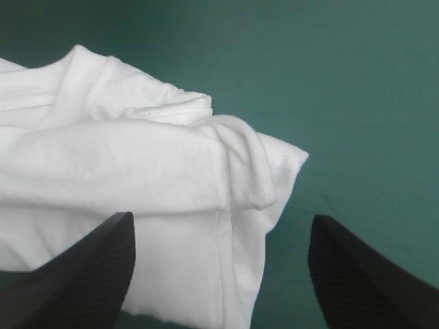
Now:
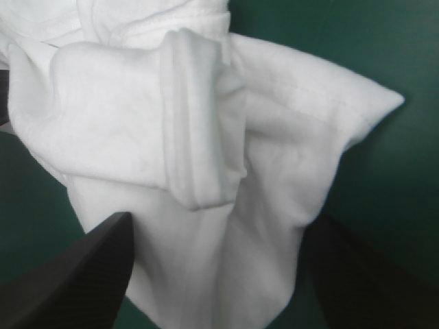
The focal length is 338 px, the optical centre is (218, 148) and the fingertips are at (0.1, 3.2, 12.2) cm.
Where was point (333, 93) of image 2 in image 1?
[282, 152]
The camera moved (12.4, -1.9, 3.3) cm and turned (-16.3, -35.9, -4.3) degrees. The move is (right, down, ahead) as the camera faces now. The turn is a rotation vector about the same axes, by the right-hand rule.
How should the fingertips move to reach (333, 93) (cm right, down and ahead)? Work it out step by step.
Same point in image 1: (282, 152)
Lens distortion: small
With the camera's turn undone = (282, 152) rotated by (16.3, 35.9, 4.3) degrees = (593, 47)
Shift in x = 593 − 333 = 260 px
Pixels from centre = 593 − 218 = 375 px
Depth = (focal length × move right − pixels from centre × move ahead) / shift = (338 × 12.4 − 375 × 3.3) / 260 = (4191.2 − 1237.5) / 260 = 2953.7 / 260 = 11.4 cm
Right of the camera = (x − centre x) × depth / focal length = (333 − 218) × 11.4 / 338 = 3.9 cm
Down from the camera = (y − centre y) × depth / focal length = (93 − 148) × 11.4 / 338 = -1.9 cm
From the fingertips = (right, down, depth) − fingertips = (3.9, -1.9, 11.4) − (0.1, 3.2, 12.2) = (3.8, -5.1, -0.8) cm
Between the fingers? no
